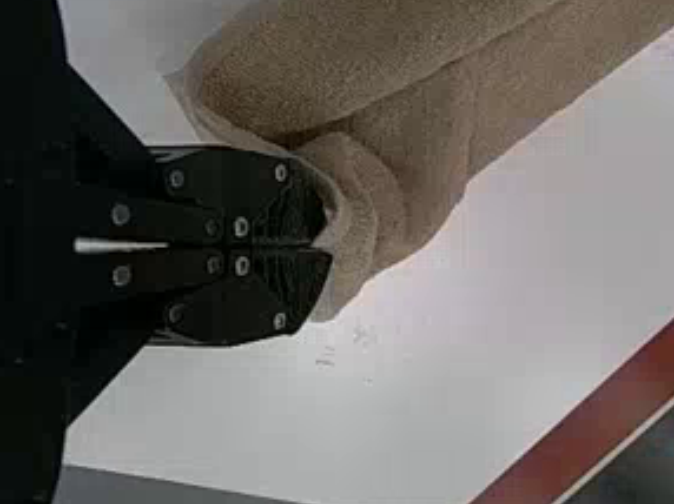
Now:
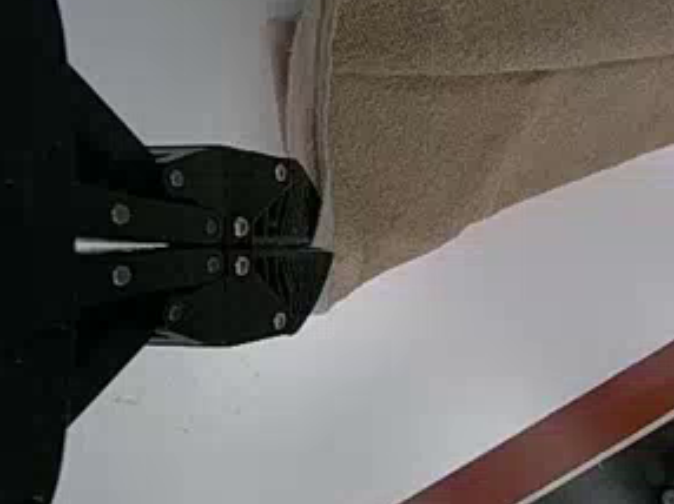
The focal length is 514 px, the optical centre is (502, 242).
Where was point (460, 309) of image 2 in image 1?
[582, 229]
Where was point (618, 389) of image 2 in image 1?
out of view
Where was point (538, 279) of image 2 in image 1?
[645, 187]
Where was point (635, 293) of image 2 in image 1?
out of view
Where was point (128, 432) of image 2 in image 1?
[324, 393]
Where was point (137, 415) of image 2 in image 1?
[330, 376]
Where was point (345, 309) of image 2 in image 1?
[487, 246]
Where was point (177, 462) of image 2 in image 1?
[363, 417]
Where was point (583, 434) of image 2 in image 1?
[661, 374]
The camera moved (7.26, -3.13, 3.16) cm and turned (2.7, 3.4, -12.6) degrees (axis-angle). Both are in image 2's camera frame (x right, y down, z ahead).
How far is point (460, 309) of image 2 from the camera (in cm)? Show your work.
In image 1: (582, 229)
Lens distortion: small
With the camera's turn undone = (582, 229) rotated by (-2.7, -3.4, 12.6) degrees = (550, 267)
Disparity in x = 550 - 460 = 90 px
Pixels from centre = 550 - 502 = 48 px
Depth = (focal length * move right - pixels from centre * move ahead) / disparity = (514 * 7.26 - 48 * 3.16) / 90 = (3731.64 - 151.68) / 90 = 3579.96 / 90 = 39.8 cm
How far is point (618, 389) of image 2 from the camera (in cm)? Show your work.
In image 1: out of view, so can't triangulate
Estimated depth ≈ 241.3 cm
